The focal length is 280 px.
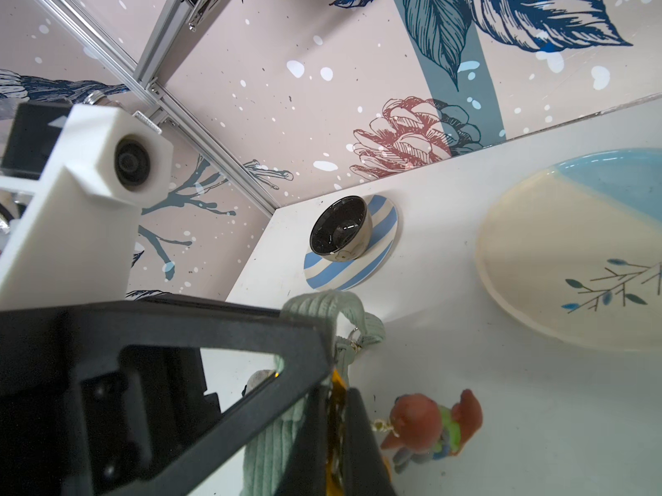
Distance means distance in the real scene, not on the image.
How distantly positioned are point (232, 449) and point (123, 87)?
2.631 ft

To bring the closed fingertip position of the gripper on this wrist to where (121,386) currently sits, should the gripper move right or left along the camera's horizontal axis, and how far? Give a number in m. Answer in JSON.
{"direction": "left", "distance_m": 0.067}

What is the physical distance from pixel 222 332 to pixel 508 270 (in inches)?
12.26

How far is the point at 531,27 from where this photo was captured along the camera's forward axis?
35.1 centimetres

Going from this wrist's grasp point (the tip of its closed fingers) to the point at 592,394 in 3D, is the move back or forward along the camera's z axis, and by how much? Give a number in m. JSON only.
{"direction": "forward", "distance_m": 0.120}

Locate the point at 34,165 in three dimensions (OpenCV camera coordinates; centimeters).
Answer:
(-10.6, -2.8, 10.1)

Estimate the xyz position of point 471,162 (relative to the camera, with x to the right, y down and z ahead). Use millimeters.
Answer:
(222, -127, 438)

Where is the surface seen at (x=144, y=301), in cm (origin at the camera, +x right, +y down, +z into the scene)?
(-6.6, 1.8, 9.9)

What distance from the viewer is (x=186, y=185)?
0.71 metres

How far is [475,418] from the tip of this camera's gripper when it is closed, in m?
0.09

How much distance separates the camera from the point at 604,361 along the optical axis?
0.22 m

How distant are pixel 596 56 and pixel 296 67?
439mm

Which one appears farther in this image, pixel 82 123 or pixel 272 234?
pixel 272 234

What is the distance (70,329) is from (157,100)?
0.74m

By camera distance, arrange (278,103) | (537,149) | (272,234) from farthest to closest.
1. (272,234)
2. (278,103)
3. (537,149)

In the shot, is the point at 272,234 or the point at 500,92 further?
the point at 272,234

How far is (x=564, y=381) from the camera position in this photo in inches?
9.06

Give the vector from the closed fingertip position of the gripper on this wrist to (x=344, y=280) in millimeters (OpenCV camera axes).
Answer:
(20, 0, 362)

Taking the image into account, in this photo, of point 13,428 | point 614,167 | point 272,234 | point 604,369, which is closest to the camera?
point 13,428

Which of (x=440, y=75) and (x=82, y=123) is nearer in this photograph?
(x=82, y=123)

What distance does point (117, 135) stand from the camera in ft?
0.34

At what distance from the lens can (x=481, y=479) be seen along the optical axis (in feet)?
0.75

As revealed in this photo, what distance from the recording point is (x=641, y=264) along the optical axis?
233 millimetres

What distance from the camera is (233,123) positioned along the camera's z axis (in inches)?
26.51

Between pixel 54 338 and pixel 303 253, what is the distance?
0.51 metres

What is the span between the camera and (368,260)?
44.6cm

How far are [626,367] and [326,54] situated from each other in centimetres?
52.8
